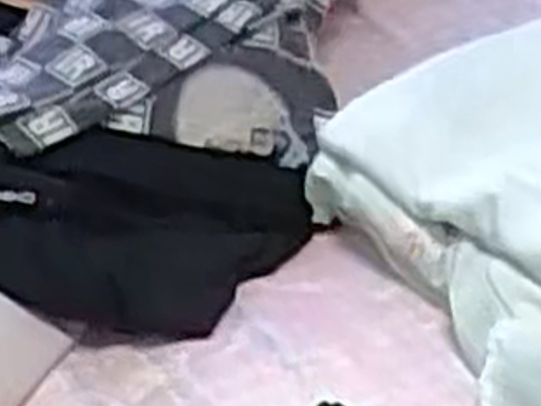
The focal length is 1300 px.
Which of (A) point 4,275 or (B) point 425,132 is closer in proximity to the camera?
(A) point 4,275

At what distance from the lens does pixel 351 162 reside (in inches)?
29.22

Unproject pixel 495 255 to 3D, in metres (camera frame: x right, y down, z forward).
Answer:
(0.119, 0.028, 0.690)

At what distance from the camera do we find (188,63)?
760mm

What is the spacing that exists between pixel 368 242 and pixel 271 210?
59mm

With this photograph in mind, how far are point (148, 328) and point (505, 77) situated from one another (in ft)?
0.874

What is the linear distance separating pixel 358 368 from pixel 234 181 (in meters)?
0.141

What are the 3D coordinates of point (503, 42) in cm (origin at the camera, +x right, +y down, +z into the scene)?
(14.4, -9.9, 80.7)

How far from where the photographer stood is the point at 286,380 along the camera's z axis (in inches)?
26.24

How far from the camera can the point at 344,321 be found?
70.3cm

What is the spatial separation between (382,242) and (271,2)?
172mm

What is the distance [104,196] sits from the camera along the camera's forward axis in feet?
2.318

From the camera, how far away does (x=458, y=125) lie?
0.741m

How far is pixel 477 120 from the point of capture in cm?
76.2

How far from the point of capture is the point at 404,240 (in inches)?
28.39

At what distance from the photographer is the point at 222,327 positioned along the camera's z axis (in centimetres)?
69.3

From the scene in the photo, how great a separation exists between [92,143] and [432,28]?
338mm

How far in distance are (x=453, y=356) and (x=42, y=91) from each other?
26.5 centimetres

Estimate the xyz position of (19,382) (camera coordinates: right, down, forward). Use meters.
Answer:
(-0.126, 0.090, 0.650)
